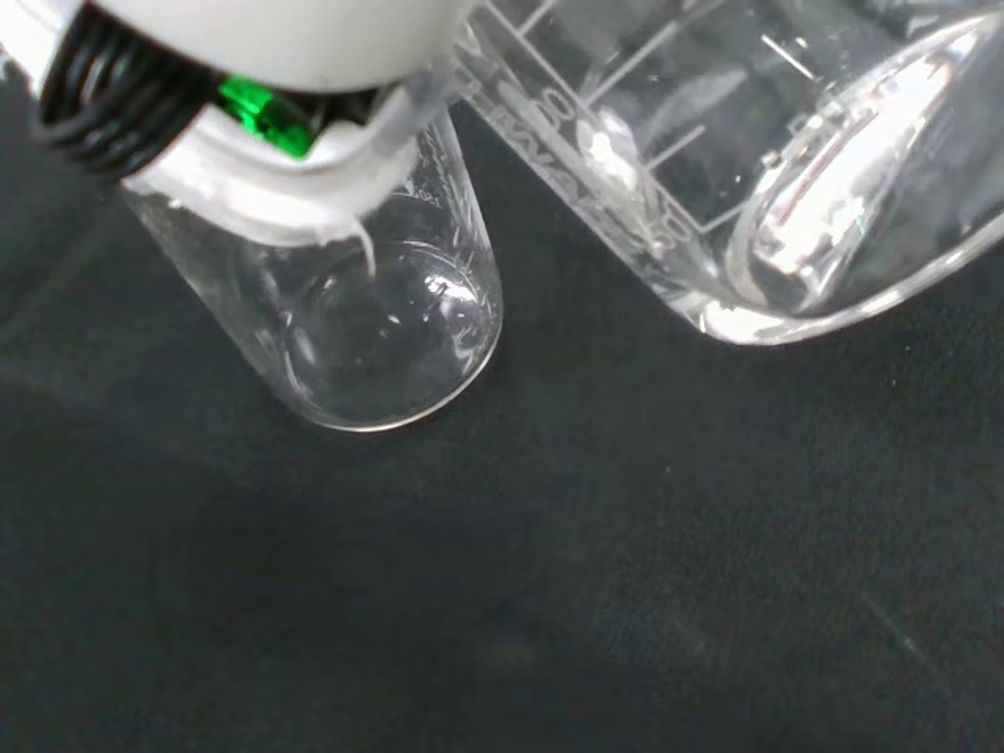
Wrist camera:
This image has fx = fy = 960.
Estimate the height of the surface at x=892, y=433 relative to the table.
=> 0.0 in
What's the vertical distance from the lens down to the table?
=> 7.6 in
